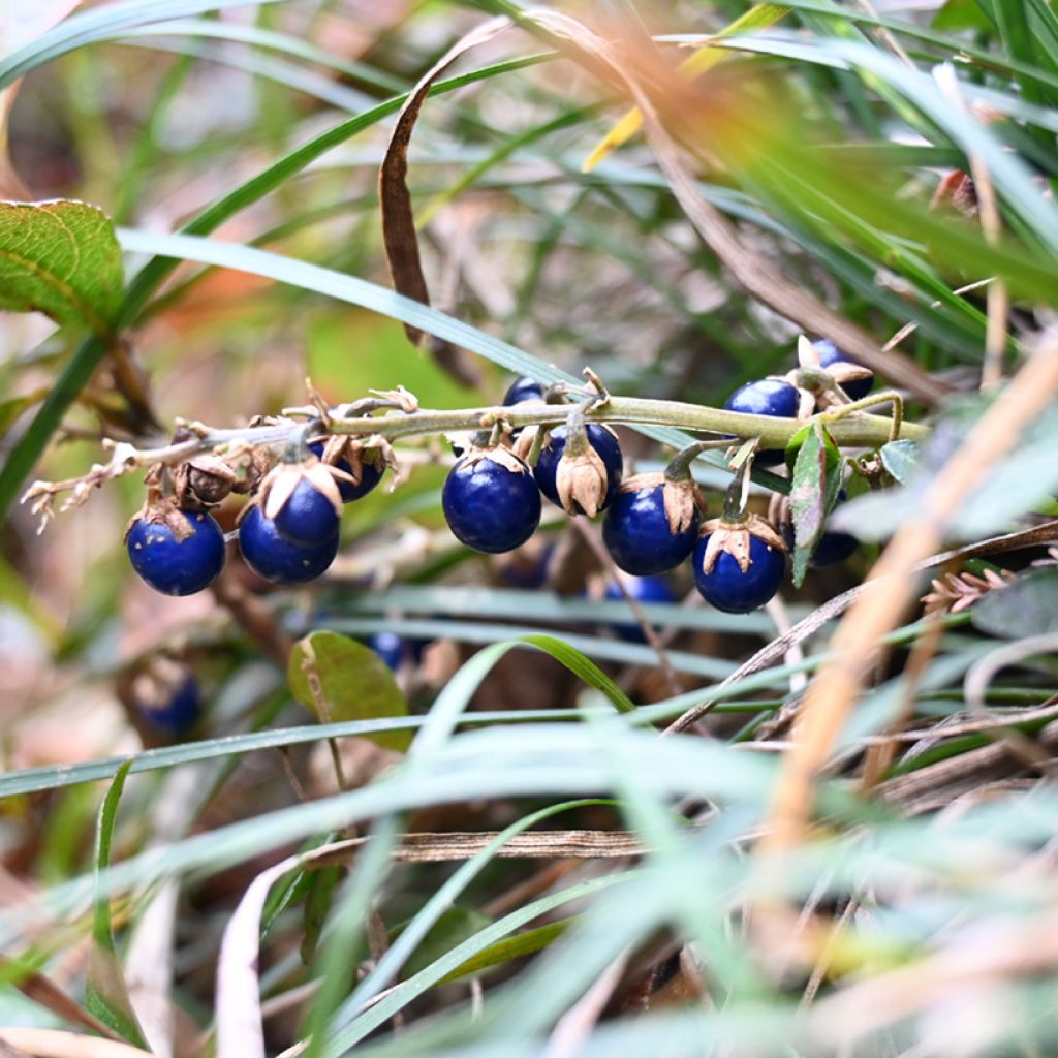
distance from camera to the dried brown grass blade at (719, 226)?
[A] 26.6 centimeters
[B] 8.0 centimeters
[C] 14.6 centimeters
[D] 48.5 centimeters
C
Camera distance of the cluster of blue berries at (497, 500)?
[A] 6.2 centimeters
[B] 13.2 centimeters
B
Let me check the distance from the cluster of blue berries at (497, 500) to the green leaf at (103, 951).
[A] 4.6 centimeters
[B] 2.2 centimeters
A
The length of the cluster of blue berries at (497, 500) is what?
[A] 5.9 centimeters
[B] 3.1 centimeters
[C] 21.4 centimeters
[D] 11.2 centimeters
A
